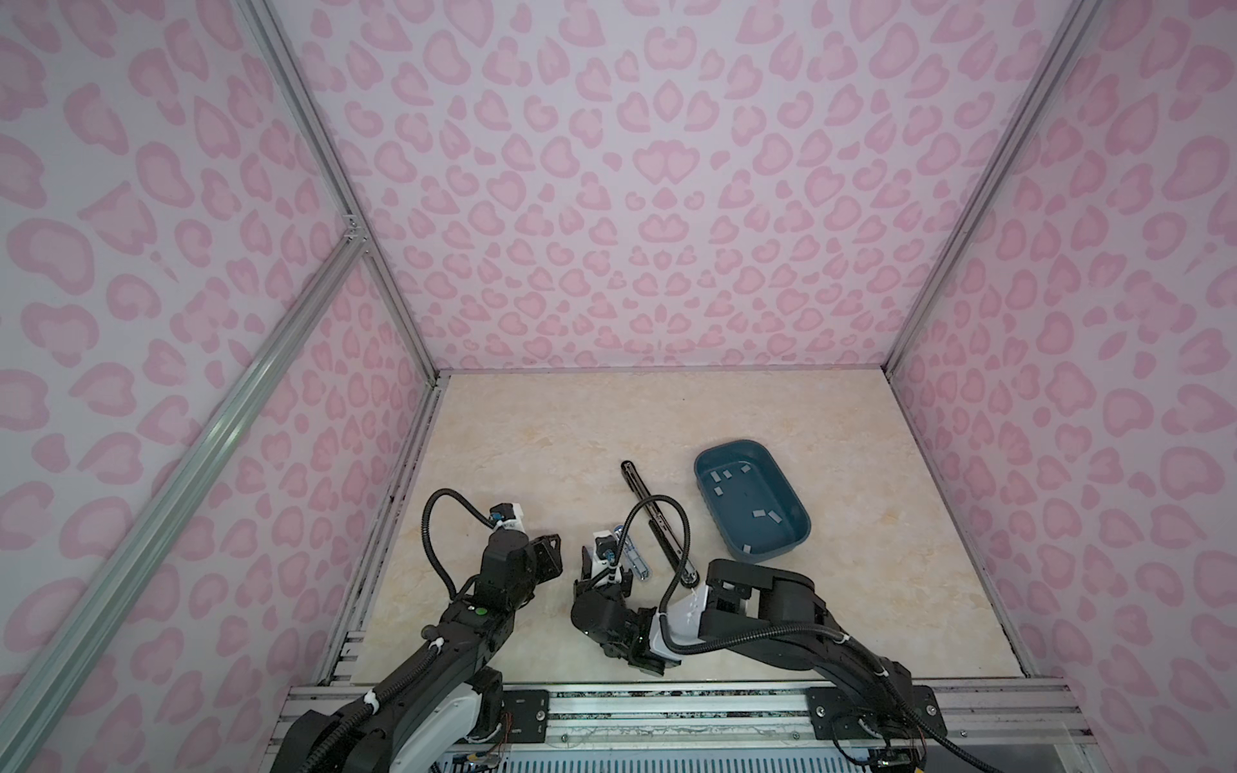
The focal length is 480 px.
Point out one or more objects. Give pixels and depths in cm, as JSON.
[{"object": "aluminium frame strut", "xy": [347, 243], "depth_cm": 91.1}, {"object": "teal plastic tray", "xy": [740, 471], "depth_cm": 103.1}]
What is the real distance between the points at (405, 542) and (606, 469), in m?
0.423
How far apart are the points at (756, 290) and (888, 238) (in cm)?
27.9
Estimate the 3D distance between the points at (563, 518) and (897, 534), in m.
0.662
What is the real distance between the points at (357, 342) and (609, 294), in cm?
53.4
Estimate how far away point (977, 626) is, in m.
0.838
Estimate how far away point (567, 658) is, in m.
0.811
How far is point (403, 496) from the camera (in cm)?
103.1
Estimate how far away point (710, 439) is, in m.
1.093
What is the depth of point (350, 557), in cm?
95.0
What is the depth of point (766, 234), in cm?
99.4
